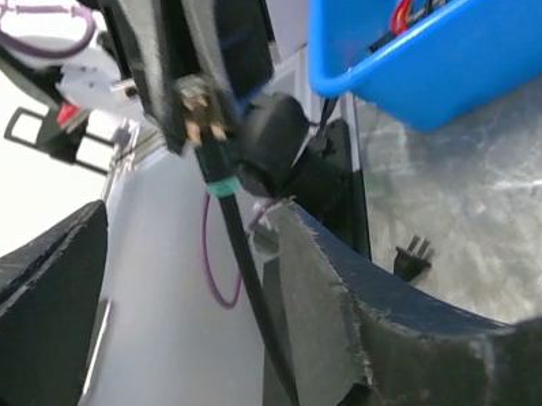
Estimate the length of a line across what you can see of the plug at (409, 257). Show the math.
True size ≈ 2.9 cm
Edge pixels: (396, 255), (431, 262)
Size in pixels = √((431 − 396)² + (262 − 255)²) = 36 px
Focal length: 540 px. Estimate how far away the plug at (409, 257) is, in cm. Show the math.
Distance = focal length × true size / size in pixels = 540 × 2.9 / 36 = 43.5 cm
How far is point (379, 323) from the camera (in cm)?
6.6
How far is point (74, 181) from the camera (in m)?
2.255
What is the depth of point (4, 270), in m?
0.093
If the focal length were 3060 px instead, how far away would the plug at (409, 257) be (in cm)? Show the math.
Distance = focal length × true size / size in pixels = 3060 × 2.9 / 36 = 246.5 cm
